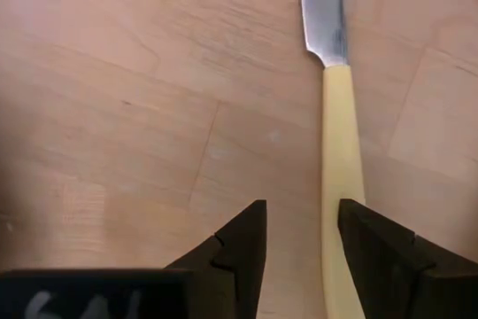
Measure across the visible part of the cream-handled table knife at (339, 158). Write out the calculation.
Actual size ≈ 1.7 cm
Endpoints: (321, 160), (360, 157)
Size in pixels = √((360 - 321)² + (160 - 157)²) = 39 px
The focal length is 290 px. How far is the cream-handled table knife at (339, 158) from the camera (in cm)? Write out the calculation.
Depth = focal length · actual size / size in pixels = 290 · 1.7 / 39 = 12.6 cm
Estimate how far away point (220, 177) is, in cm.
13.0
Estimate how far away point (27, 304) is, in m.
0.04
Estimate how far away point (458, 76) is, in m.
0.13
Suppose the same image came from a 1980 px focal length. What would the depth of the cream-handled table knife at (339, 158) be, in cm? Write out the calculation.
Depth = focal length · actual size / size in pixels = 1980 · 1.7 / 39 = 86.3 cm
